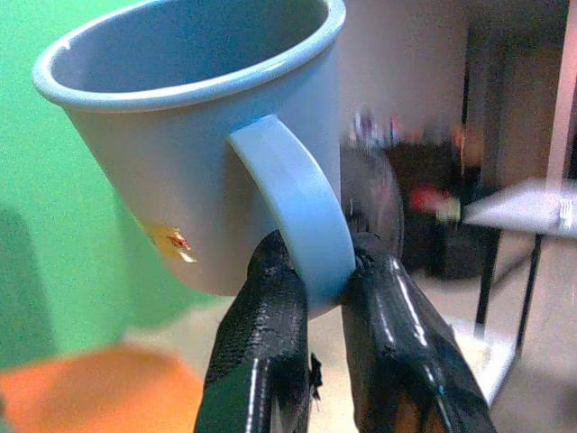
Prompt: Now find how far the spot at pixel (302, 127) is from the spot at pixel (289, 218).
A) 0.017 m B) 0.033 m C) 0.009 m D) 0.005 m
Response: B) 0.033 m

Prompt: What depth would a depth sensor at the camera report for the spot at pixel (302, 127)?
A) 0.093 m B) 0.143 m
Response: A) 0.093 m

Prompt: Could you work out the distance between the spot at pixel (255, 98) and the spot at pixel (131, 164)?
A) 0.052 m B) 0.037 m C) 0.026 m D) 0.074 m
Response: B) 0.037 m

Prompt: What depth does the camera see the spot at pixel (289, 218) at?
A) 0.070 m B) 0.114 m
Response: A) 0.070 m

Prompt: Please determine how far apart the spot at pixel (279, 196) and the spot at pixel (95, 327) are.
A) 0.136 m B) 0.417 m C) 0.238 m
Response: B) 0.417 m

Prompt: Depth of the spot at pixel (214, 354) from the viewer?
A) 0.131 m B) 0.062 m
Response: B) 0.062 m

